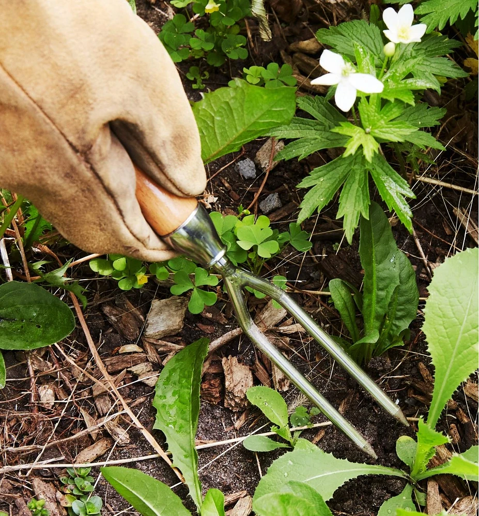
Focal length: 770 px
With the rosette of leaves at <371, 122> set to zero depth, the dry stick at <115, 389> sits at 7.0 centimetres.
The white flower at <345, 80> has a depth from the camera of 40.0 centimetres.
From the lens, the garden weeder tool is about 38.9 centimetres away.
The distance from the camera to the broad green leaf at <182, 409> comes out to 46.1 centimetres.
Between the point at <72, 140> and the point at <20, 398>, the nearer to the camera turns out to be the point at <72, 140>.
Seen from the camera, of the point at <63, 73> and the piece of bark at <236, 383> the further one is the piece of bark at <236, 383>.
The segment joining the garden weeder tool at <211, 253> and the broad green leaf at <182, 409> has a length of 12.0 centimetres.
